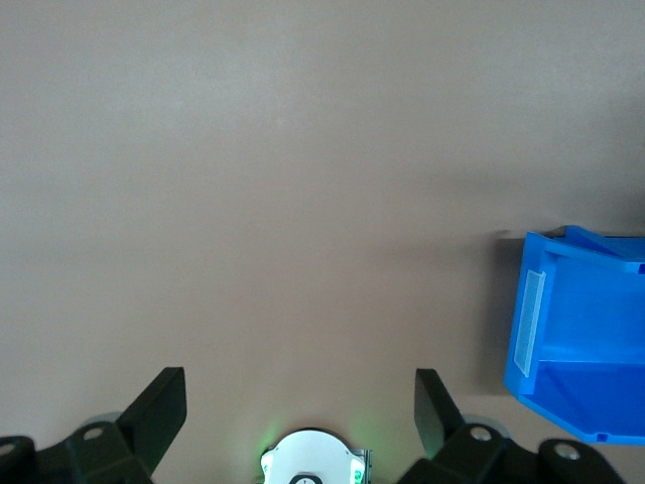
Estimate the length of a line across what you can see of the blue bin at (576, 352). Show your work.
Actual size ≈ 27.6 cm
Opposite edges: (574, 226), (574, 435)
Size in the image = 435 - 226 = 209 px
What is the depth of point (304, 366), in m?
0.653
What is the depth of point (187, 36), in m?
0.519
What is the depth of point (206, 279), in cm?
62.2
